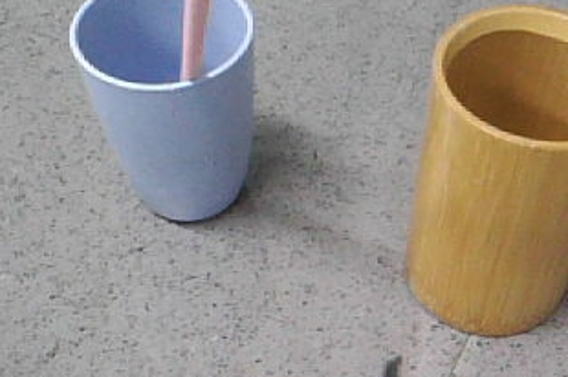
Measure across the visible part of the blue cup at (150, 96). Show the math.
Actual span ~ 6.9 cm
Edges: (92, 96), (251, 96)
Span in the image = 251 - 92 = 159 px
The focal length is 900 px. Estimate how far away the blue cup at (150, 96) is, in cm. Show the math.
Distance from the camera = focal length * actual span / span in the image = 900 * 6.9 / 159 = 39.1 cm
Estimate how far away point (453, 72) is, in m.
0.369
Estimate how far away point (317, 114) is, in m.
0.514
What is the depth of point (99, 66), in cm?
41.1
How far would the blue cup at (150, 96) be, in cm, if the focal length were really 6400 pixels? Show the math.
Distance from the camera = focal length * actual span / span in the image = 6400 * 6.9 / 159 = 277.7 cm
